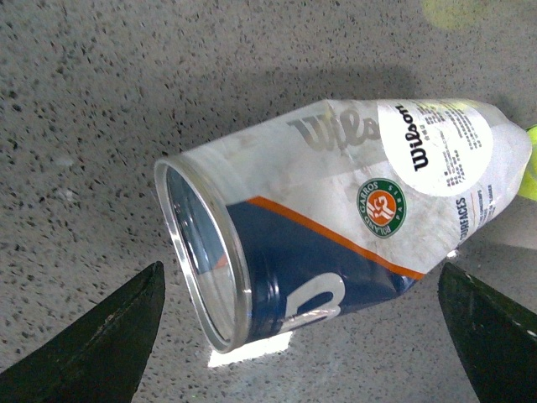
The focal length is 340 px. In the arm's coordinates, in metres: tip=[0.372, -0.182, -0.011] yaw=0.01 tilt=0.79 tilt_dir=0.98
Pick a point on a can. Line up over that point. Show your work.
Can: at (306, 217)
Going straight down, the gripper lands at: (282, 274)
Offset right in the image ≈ 0.011 m
Offset up in the image ≈ 0.019 m
Image right, in the arm's axes = (cos(yaw), sin(yaw)) = (cos(0.01), sin(0.01)) = (1.000, 0.010)
Image up, in the arm's axes = (-sin(yaw), cos(yaw)) = (-0.010, 1.000)
Move = offset right × image right + offset up × image up = 0.011 × (1.000, 0.010) + 0.019 × (-0.010, 1.000) = (0.011, 0.019) m
Target = tip + move = (0.372, -0.182) + (0.011, 0.019) = (0.383, -0.163) m
Length of the move = √(0.011² + 0.019²) = 0.022 m
Lined up before moving (within 0.02 m)? 0.022 ≥ 0.02, so no
